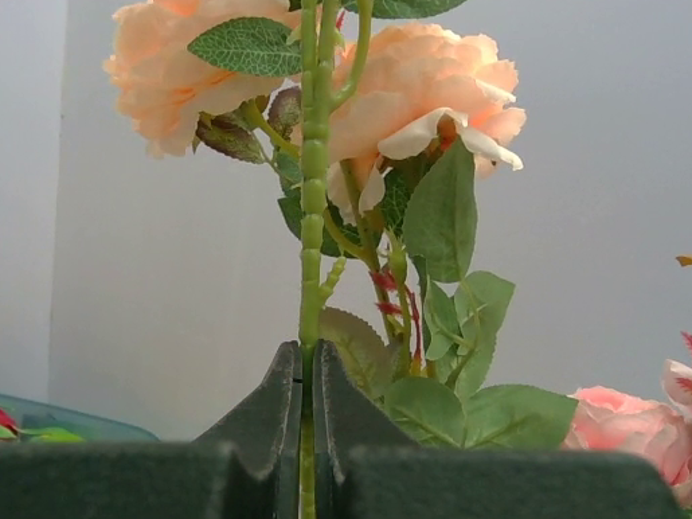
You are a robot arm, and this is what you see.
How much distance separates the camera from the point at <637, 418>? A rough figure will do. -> 18 centimeters
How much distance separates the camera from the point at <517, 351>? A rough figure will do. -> 52 centimeters
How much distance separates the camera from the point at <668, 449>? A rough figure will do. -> 17 centimeters
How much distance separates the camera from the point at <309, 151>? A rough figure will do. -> 13 centimeters
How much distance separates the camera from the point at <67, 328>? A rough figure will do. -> 84 centimeters
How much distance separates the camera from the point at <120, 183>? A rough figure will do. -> 77 centimeters
